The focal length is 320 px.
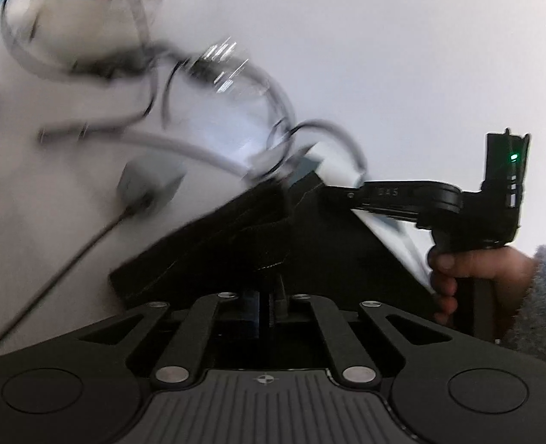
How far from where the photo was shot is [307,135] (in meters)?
0.46

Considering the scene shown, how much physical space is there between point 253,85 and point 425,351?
0.44 meters

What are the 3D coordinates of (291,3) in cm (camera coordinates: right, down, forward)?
(2.8, -30.3, 37.3)

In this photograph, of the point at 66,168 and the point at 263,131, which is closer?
the point at 66,168

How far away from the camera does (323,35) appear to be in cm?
38.6

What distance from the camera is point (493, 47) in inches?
12.52

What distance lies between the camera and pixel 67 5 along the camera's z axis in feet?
0.92

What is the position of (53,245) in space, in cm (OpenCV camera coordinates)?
(-12.4, 1.5, 15.2)

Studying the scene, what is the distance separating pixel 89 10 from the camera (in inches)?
11.74

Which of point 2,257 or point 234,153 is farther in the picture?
point 234,153

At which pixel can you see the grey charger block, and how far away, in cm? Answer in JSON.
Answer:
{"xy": [150, 182], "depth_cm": 18.9}

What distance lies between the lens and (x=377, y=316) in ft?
0.29

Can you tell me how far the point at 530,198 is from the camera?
40.4 centimetres

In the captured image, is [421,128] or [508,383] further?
[421,128]

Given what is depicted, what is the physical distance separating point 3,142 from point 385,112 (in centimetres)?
44.9

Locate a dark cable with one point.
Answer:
(49, 285)

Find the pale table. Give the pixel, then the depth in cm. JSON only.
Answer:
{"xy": [27, 213], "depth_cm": 15.3}

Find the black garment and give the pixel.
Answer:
(220, 242)

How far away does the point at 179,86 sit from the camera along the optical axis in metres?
0.37

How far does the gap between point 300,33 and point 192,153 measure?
25.2 centimetres

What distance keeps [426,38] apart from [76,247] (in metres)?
0.46
